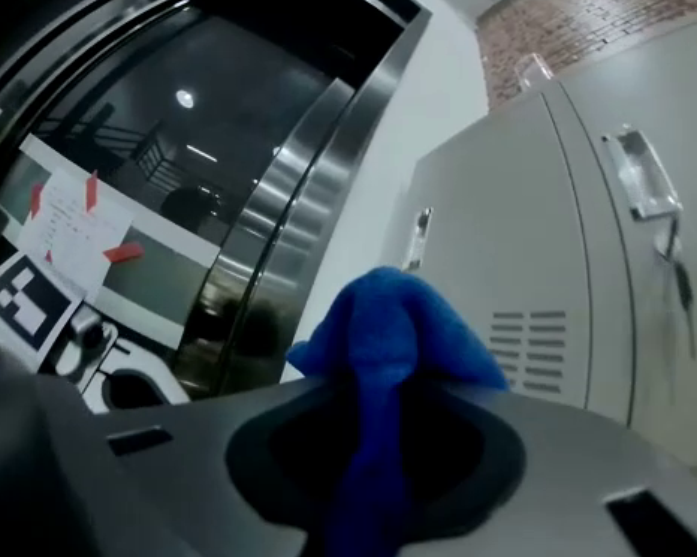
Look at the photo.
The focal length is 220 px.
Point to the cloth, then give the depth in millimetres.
x=388, y=358, 90 millimetres
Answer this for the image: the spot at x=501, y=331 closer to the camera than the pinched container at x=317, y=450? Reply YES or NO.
I don't see the pinched container anywhere in the frame.
